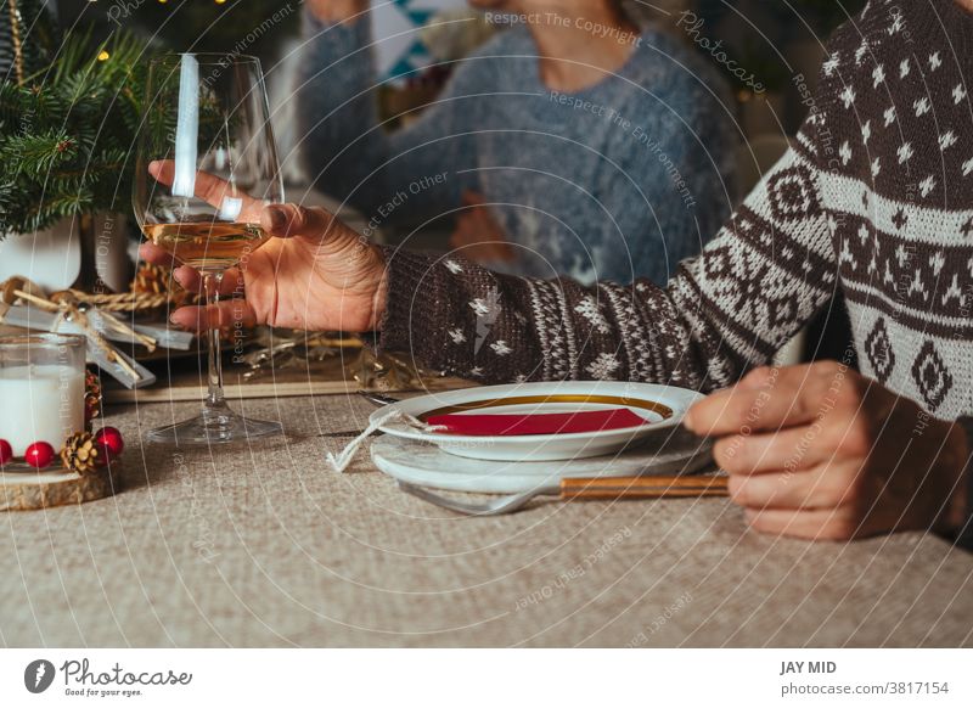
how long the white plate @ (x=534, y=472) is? ~7.2 inches
